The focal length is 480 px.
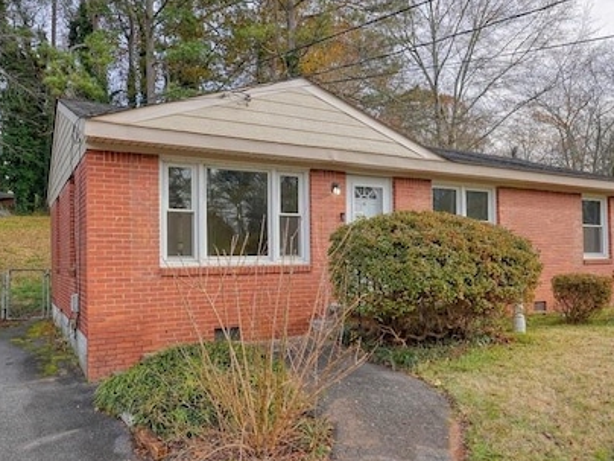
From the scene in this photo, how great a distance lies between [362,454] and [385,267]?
2.40 meters

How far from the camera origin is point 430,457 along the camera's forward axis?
3391 mm

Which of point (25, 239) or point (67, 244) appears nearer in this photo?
point (67, 244)

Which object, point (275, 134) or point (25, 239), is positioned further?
point (25, 239)

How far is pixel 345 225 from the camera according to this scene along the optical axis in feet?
20.4

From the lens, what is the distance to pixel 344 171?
24.7 ft

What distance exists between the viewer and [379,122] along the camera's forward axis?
7759mm

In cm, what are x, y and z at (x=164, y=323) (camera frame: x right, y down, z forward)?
(-175, 116, 601)

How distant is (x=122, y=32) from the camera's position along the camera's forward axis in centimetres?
2092

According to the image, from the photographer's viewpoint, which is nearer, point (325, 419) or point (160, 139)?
point (325, 419)

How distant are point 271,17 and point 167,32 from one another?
13.4ft

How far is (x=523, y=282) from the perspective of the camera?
19.8ft

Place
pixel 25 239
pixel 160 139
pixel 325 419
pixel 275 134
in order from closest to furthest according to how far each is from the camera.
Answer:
pixel 325 419 → pixel 160 139 → pixel 275 134 → pixel 25 239

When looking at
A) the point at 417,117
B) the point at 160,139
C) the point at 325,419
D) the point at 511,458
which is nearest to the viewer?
the point at 511,458

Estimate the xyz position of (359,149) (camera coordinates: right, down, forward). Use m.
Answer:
(0.82, -1.24, 7.55)

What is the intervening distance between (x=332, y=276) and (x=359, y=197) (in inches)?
86.2

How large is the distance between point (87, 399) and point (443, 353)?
3997 millimetres

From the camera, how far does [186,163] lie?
6.38 m

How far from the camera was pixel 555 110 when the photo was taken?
2563 cm

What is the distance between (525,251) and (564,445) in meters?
3.19

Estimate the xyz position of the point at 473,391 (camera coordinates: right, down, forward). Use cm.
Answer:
(159, 154, 450)

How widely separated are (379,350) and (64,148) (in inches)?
232

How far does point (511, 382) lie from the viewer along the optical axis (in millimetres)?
4731
